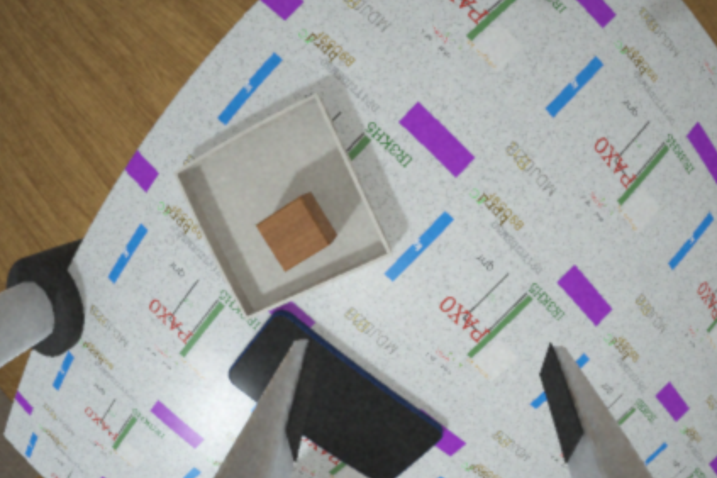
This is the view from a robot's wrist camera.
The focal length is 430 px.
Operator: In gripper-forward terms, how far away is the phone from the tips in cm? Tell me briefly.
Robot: Roughly 11.2 centimeters.
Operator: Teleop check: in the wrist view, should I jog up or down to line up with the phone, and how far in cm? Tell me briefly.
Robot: Should be 15.7 centimeters down.
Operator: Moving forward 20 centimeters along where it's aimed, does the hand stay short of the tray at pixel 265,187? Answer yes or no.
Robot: no
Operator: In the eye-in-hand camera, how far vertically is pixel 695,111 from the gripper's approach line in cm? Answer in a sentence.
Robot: You need 4.8 centimeters up.
